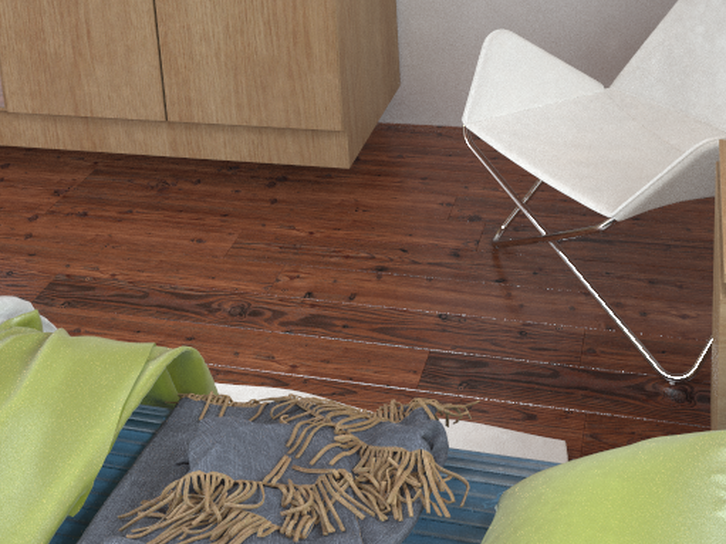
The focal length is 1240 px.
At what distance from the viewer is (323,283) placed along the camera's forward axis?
2.72m

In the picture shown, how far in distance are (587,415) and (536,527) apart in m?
0.97

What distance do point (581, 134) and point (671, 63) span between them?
29 cm

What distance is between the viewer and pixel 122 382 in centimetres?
174

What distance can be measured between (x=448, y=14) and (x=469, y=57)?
130 mm

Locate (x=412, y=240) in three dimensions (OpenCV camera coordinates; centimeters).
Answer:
(11, -7, 287)

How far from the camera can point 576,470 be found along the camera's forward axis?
1413 mm

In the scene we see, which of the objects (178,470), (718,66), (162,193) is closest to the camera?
(178,470)

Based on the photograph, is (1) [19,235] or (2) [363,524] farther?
(1) [19,235]

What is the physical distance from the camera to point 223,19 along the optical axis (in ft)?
9.15

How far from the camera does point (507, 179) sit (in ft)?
10.2

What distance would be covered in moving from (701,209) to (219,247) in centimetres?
110

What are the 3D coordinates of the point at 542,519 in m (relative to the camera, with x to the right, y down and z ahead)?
(0.18, 0.24, 1.36)

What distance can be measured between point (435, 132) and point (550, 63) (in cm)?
73

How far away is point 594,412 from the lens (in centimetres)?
230

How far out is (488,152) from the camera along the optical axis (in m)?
3.27

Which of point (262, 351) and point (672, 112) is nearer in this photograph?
point (262, 351)

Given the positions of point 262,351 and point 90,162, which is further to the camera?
point 90,162

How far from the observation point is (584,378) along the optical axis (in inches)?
93.8

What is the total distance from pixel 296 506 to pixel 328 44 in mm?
1442

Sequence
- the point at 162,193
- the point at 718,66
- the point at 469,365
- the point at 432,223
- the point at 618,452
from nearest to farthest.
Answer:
1. the point at 618,452
2. the point at 469,365
3. the point at 718,66
4. the point at 432,223
5. the point at 162,193

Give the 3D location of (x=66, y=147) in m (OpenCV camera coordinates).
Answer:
(-0.75, -0.31, 3.11)

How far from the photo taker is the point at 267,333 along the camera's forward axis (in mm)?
2554
